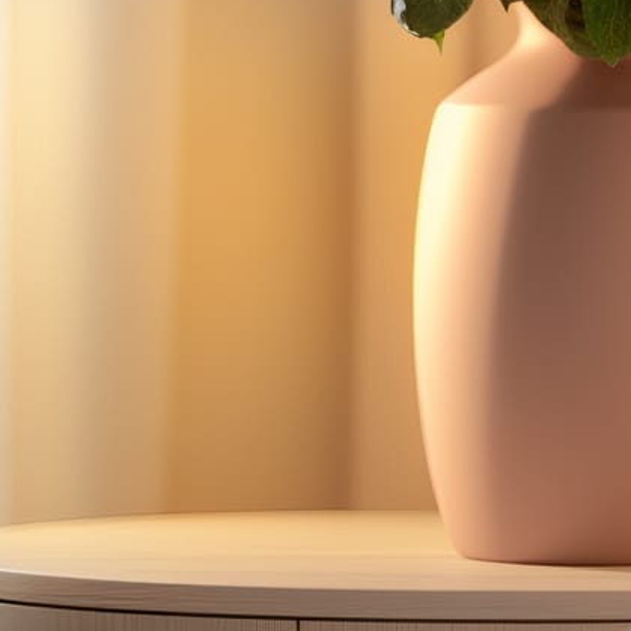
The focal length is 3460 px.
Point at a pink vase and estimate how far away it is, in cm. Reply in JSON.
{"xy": [582, 310], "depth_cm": 148.1}
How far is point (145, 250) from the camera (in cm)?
174.4
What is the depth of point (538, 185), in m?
1.496
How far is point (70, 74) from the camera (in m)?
1.755
